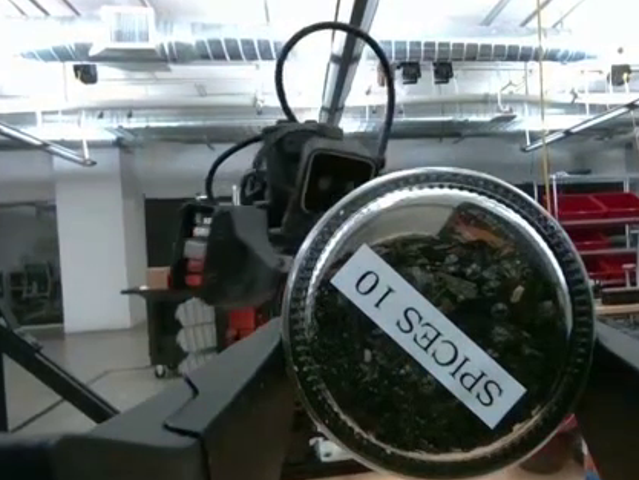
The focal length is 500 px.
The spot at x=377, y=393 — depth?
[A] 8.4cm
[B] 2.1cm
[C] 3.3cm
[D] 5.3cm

A

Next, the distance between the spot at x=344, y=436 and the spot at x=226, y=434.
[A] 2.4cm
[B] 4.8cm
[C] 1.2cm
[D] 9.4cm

A

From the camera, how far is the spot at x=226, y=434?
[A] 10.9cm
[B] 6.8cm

B

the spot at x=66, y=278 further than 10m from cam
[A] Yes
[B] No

B

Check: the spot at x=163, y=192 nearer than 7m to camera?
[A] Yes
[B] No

A

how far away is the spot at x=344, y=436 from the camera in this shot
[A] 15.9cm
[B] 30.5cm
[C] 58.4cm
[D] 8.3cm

D

